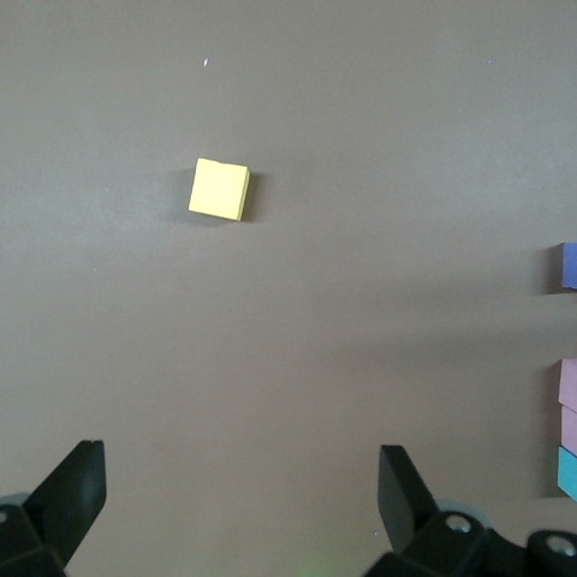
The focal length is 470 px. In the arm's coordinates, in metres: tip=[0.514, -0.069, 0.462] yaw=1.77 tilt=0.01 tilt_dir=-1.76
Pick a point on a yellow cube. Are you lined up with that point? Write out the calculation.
Yellow cube: at (218, 195)
Going straight down, the gripper lands at: (268, 310)
Error right in the image ≈ -0.055 m
Error up in the image ≈ 0.147 m
Image right, in the arm's axes = (cos(yaw), sin(yaw)) = (cos(1.77), sin(1.77)) = (-0.198, 0.980)
Image up, in the arm's axes = (-sin(yaw), cos(yaw)) = (-0.980, -0.198)
Move = error right × image right + error up × image up = -0.055 × (-0.198, 0.980) + 0.147 × (-0.980, -0.198) = (-0.133, -0.083) m
Target = tip + move = (0.514, -0.069) + (-0.133, -0.083) = (0.381, -0.152) m
Length of the move = √((-0.133)² + (-0.083)²) = 0.157 m
Lined up (within 0.02 m)? 0.157 ≥ 0.02, so no
